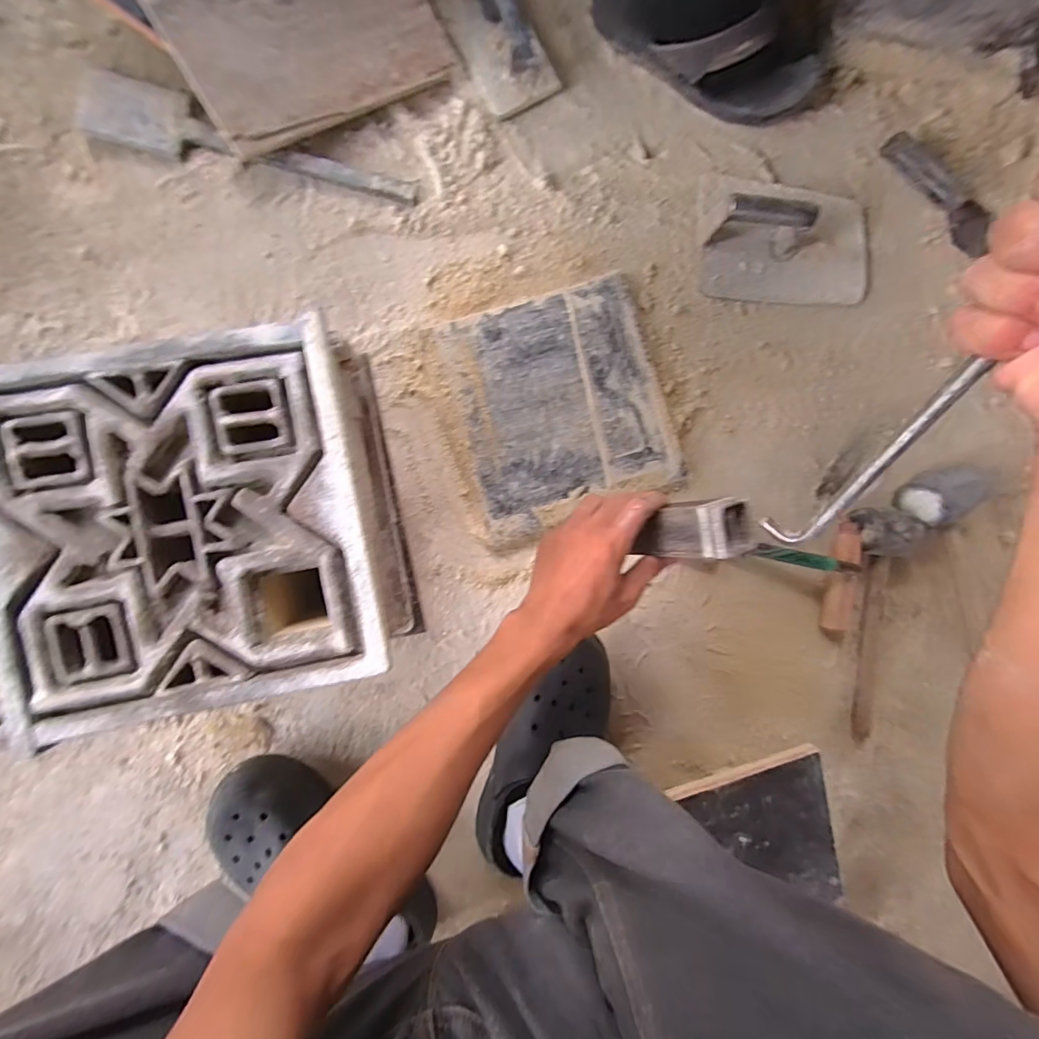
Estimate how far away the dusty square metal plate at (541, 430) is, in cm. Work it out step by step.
Edge pixels: (453, 320), (526, 546)
Real size ≈ 27.7 cm
Size in the image = √((526 - 453)² + (546 - 320)²) = 237 px
Focal length ≈ 480 px
Distance from the camera = focal length · real size / size in the image = 480 · 27.7 / 237 = 56.1 cm
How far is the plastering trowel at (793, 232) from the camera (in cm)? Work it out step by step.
Edge pixels: (701, 240), (868, 240)
Real size ≈ 19.6 cm
Size in the image = 868 - 701 = 167 px
Distance from the camera = focal length · real size / size in the image = 480 · 19.6 / 167 = 56.3 cm
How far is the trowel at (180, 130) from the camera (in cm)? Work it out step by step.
Edge pixels: (77, 97), (419, 200)
Real size ≈ 37.3 cm
Size in the image = √((419 - 77)² + (200 - 97)²) = 357 px
Distance from the camera = focal length · real size / size in the image = 480 · 37.3 / 357 = 50.2 cm
